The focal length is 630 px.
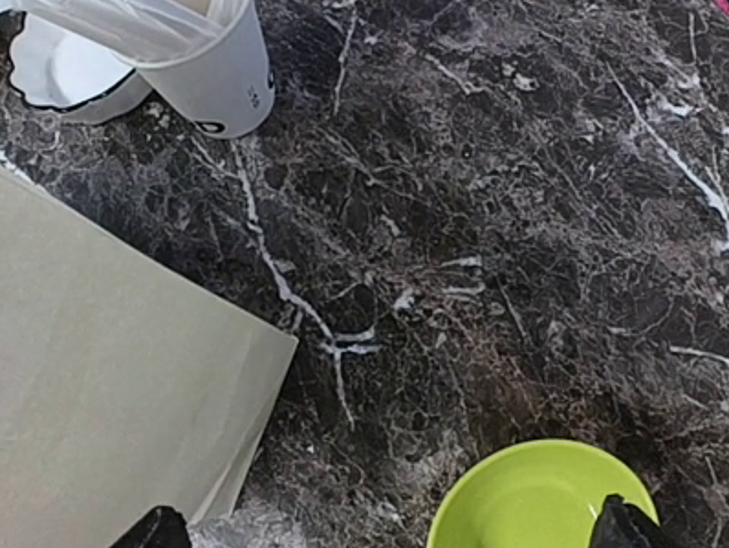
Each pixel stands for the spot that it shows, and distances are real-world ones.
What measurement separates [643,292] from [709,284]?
0.044 meters

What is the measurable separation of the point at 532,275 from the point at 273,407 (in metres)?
0.167

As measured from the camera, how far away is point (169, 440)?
8.81 inches

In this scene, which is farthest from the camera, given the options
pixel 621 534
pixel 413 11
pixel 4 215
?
pixel 413 11

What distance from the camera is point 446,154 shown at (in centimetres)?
38.2

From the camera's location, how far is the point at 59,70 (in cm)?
43.0

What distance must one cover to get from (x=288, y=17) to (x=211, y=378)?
0.290 metres

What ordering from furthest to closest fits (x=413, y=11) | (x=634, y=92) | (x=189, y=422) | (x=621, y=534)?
1. (x=413, y=11)
2. (x=634, y=92)
3. (x=189, y=422)
4. (x=621, y=534)

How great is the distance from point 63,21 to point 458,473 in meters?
0.296

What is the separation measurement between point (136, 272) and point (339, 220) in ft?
0.714

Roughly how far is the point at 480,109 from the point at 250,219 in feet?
0.534

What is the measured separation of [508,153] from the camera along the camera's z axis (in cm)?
37.8

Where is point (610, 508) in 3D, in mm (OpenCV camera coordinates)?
(40, 39, 93)

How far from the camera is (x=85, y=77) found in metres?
0.424

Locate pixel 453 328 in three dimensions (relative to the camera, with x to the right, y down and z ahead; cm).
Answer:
(5.0, 3.1, 35.4)

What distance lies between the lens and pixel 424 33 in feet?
1.338

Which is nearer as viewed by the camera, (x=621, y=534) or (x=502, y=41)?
(x=621, y=534)

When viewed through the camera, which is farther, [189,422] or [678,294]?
[678,294]

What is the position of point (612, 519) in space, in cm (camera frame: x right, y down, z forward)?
(4.0, 4.1, 9.2)

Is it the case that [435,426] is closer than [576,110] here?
Yes

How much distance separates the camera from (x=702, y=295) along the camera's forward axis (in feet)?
1.112

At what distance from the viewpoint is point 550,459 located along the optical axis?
0.292 meters

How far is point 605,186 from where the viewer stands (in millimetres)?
364
